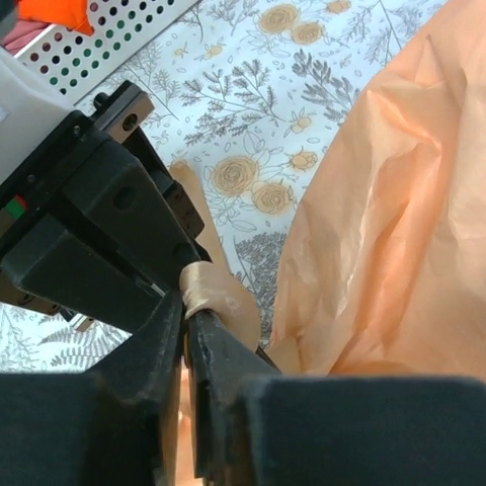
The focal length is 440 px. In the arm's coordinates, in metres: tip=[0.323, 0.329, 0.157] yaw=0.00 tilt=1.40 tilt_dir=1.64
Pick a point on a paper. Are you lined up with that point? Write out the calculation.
Paper: at (447, 263)
Spot straight below the gripper: (273, 388)
Gap right in the picture ~ 0.093 m
Gap up in the picture ~ 0.025 m
Picture right, in the arm's axes = (cos(yaw), sin(yaw)) = (cos(0.00), sin(0.00)) = (1.000, 0.000)
Picture up, in the arm's axes = (-sin(yaw), cos(yaw)) = (0.000, 1.000)
Move = gap right * picture right + gap up * picture up = 0.093 * (1.000, 0.000) + 0.025 * (0.000, 1.000) = (0.093, 0.025) m
Target = tip + move = (0.323, 0.329) + (0.093, 0.025) = (0.416, 0.354) m
Distance to move = sqrt(0.093**2 + 0.025**2) = 0.096 m
Lined up (within 0.02 m)? 0.096 >= 0.02, so no
